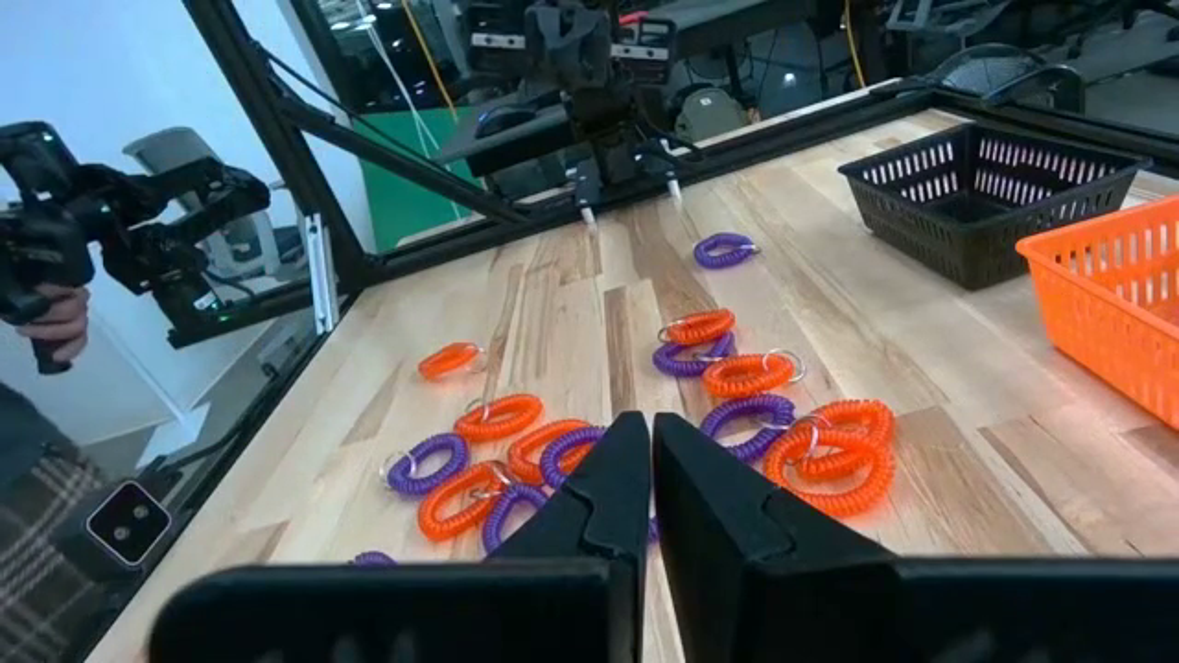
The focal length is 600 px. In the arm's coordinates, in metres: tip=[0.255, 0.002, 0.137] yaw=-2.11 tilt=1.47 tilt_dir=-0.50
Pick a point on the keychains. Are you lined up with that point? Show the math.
Keychains: pixel (739, 376)
Where the gripper would land if lowered straight down: below the picture
Offset right in the picture ≈ 0.033 m
Offset up in the picture ≈ 0.224 m
Picture right, in the arm's axes = (cos(yaw), sin(yaw)) = (cos(-2.11), sin(-2.11)) = (-0.513, -0.858)
Picture up, in the arm's axes = (-sin(yaw), cos(yaw)) = (0.858, -0.513)
Move = offset right · picture right + offset up · picture up = 0.033 · (-0.513, -0.858) + 0.224 · (0.858, -0.513) = (0.175, -0.143) m
New position = tip + move = (0.255, 0.002) + (0.175, -0.143) = (0.430, -0.141) m
Length of the move = √(0.175² + (-0.143)²) = 0.226 m
Lined up (within 0.02 m)? 0.226 ≥ 0.02, so no
